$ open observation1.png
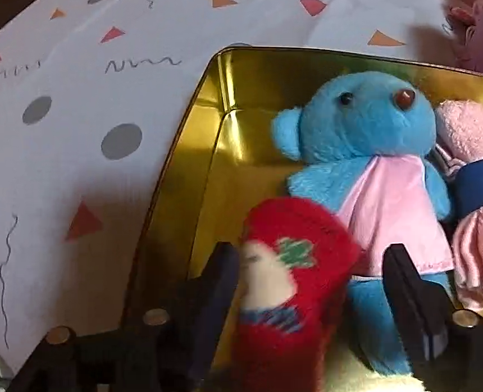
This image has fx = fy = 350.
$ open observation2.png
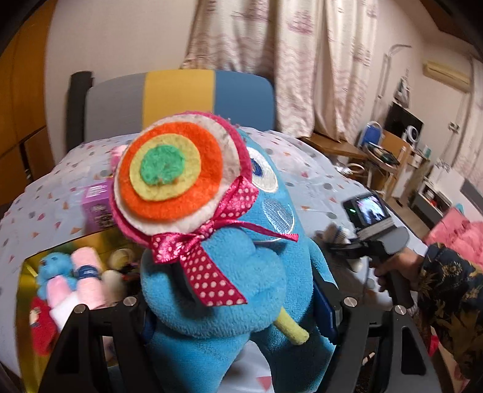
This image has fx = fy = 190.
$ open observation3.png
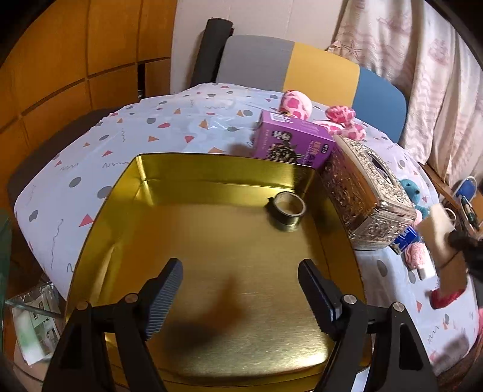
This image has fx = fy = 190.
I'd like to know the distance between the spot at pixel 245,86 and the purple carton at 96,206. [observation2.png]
98.9 cm
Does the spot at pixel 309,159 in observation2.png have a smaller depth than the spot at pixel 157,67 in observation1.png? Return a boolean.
False
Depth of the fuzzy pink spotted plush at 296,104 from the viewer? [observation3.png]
31.6 cm
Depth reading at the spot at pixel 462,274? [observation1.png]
13.6 cm
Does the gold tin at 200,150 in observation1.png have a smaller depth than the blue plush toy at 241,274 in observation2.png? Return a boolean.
False
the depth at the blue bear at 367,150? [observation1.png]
14.1 cm
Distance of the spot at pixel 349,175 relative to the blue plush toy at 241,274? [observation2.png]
139.7 cm
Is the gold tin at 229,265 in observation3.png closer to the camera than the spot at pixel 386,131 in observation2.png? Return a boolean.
True
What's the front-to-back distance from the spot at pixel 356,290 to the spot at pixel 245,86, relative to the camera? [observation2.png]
67.0 cm
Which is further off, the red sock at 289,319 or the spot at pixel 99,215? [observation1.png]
The spot at pixel 99,215
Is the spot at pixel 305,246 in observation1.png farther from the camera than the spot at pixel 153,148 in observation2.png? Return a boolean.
True
